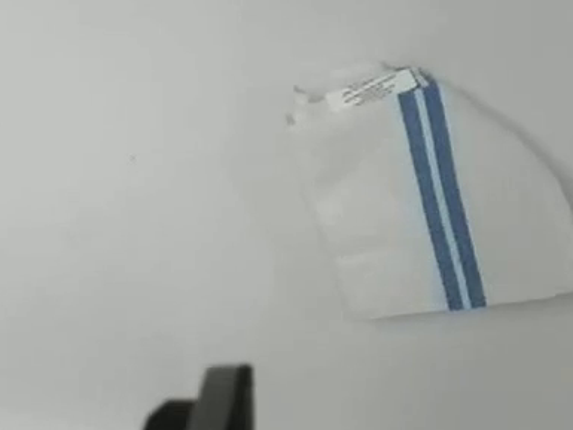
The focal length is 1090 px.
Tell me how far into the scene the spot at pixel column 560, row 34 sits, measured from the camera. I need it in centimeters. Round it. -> 60
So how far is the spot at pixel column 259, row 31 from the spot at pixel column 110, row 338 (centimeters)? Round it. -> 24
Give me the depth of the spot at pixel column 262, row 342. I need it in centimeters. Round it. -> 71
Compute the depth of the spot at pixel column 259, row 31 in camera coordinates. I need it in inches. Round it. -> 25
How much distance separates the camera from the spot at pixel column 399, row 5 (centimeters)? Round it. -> 61
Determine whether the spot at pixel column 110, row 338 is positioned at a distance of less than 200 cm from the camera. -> yes
